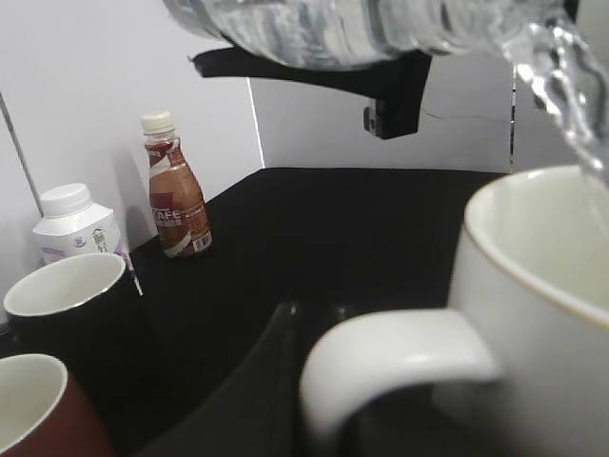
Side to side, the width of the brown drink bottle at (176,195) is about 0.049 m.
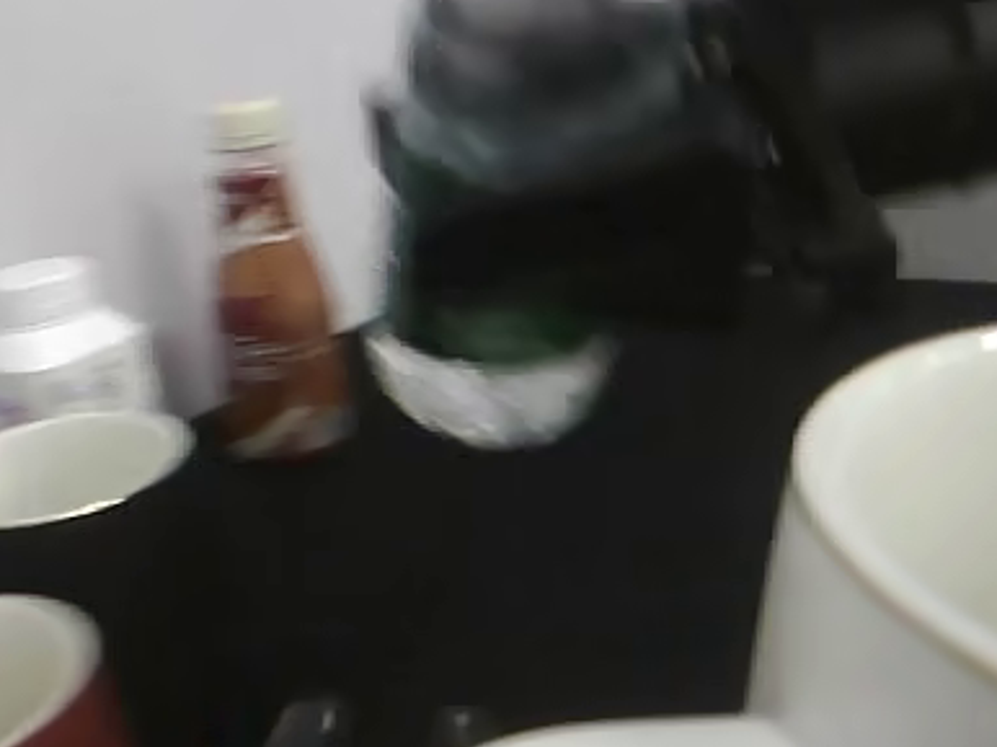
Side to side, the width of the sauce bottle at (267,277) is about 0.048 m.
